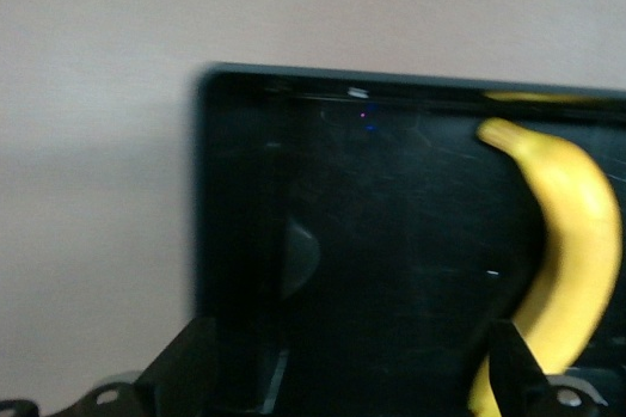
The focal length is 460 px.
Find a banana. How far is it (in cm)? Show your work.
Position in the image: (570, 235)
Opposite edges: (541, 133), (582, 350)
Span in pixels = sqrt((582 - 541)^2 + (350 - 133)^2) = 221 px
Actual span: about 13.1 cm
Distance from the camera = focal length * actual span / span in pixels = 460 * 13.1 / 221 = 27.3 cm
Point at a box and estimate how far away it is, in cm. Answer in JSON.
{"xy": [355, 235], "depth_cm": 30.0}
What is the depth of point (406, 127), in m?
0.29
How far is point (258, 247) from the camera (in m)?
0.29
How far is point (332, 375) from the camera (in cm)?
31.3
